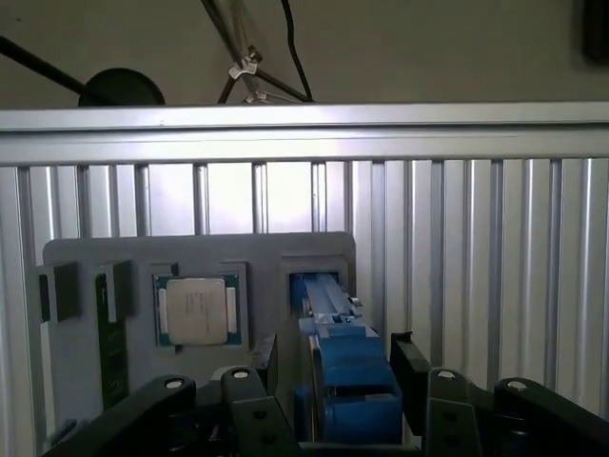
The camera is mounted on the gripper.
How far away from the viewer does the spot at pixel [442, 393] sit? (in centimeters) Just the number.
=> 10.0
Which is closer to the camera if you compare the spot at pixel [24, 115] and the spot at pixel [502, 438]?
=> spot at pixel [502, 438]
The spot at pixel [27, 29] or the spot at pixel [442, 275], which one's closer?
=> spot at pixel [442, 275]
